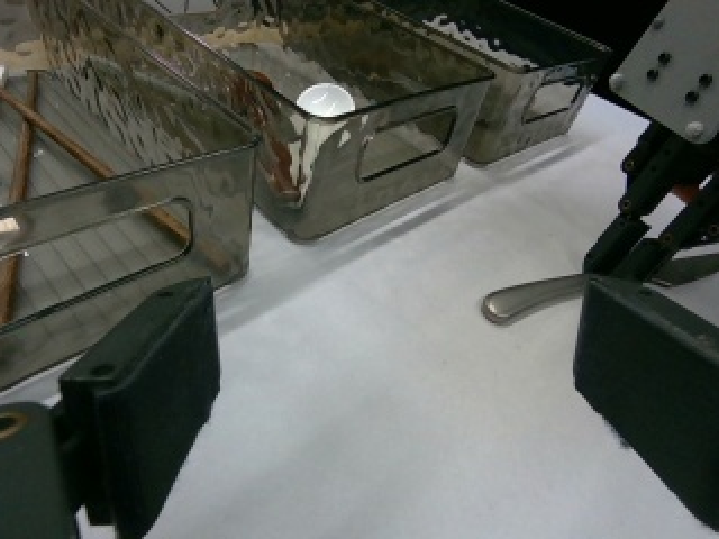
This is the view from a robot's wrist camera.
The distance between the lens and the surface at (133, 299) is 20 centimeters.
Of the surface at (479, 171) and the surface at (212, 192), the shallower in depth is the surface at (212, 192).
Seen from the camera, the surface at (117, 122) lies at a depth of 30 centimeters.
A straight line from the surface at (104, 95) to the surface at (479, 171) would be 26 centimeters long.
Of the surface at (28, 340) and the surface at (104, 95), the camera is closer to the surface at (28, 340).
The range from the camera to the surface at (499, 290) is 27 centimeters.
